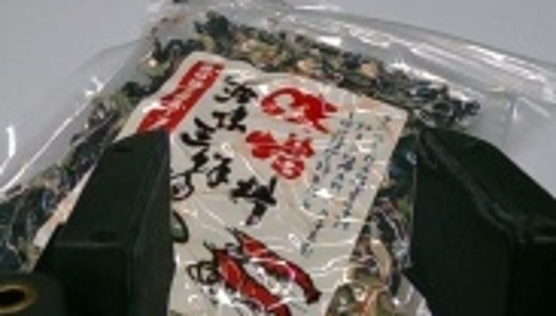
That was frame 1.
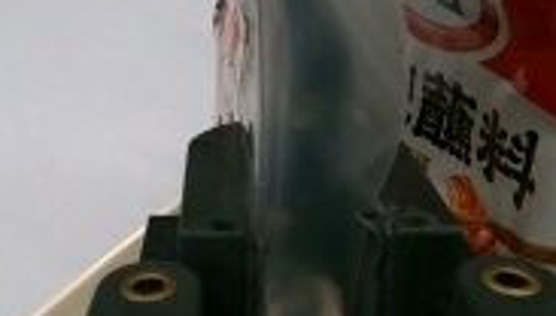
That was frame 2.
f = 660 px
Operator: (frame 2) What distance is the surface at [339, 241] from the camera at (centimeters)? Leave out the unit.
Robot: 8.2
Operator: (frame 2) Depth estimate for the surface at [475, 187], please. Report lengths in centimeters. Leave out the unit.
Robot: 21.7
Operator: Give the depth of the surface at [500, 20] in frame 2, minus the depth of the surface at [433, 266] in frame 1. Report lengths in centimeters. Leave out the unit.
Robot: 8.2
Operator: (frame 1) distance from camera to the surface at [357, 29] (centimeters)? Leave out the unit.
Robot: 31.4
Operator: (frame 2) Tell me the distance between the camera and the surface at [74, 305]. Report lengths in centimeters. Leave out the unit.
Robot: 23.1
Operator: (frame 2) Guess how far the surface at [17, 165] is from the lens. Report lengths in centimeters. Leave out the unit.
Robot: 35.2
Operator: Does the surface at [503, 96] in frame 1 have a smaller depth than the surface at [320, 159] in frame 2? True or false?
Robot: False
